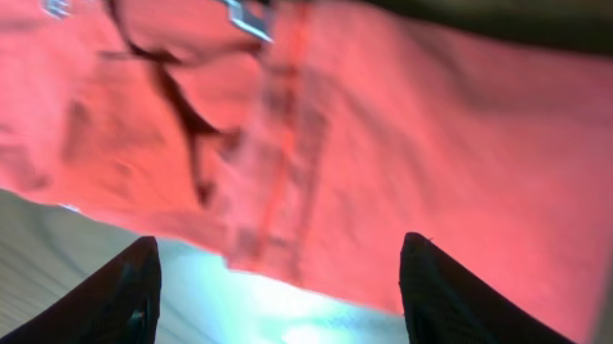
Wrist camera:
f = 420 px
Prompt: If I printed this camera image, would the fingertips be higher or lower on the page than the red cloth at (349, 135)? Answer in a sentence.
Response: The fingertips are lower in the camera image.

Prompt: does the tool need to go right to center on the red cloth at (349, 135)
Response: yes

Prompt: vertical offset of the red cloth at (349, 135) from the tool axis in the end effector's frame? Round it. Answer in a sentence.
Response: The up/down offset of the red cloth at (349, 135) from the tool axis, in the tool frame, is 0.03 m down.

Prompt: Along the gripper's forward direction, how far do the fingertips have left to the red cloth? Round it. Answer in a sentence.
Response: Measured along the approach axis, the fingertips are short of the red cloth by 0.12 m.

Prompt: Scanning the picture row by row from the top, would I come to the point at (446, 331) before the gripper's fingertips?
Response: No.

